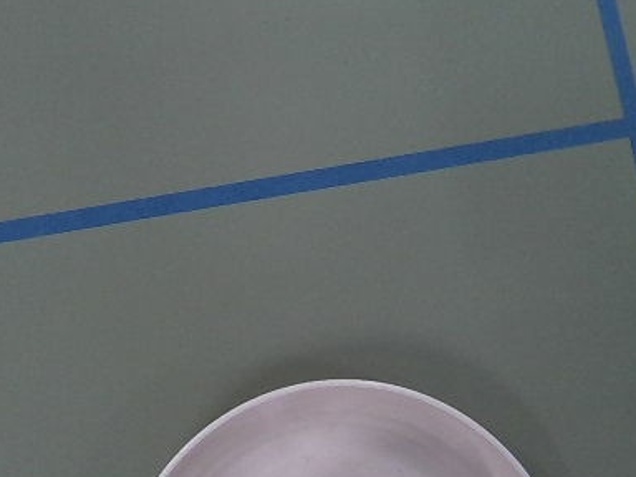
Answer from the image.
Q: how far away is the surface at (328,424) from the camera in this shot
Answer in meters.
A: 0.35 meters
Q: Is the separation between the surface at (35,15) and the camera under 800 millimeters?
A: yes
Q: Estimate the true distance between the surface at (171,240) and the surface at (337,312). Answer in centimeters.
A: 9 centimeters
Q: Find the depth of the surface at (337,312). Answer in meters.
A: 0.37 meters
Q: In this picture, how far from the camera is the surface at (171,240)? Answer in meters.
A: 0.36 meters
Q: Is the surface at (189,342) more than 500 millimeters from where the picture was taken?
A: no
